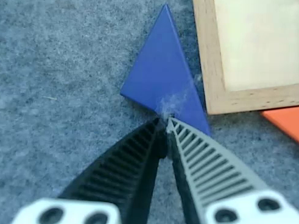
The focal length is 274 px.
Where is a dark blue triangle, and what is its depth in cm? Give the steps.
Pixel: (161, 72)
Edge pixels: (121, 92), (189, 69)
Size in pixels = √((189 - 121)² + (92 - 69)²) = 72 px
Actual size ≈ 3.2 cm
Distance from the camera = focal length × actual size / size in pixels = 274 × 3.2 / 72 = 12.2 cm
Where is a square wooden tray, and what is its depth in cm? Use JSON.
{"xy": [200, 27], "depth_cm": 12.6}
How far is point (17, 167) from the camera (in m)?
0.131
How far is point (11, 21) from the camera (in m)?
0.137
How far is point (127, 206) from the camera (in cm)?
7.9
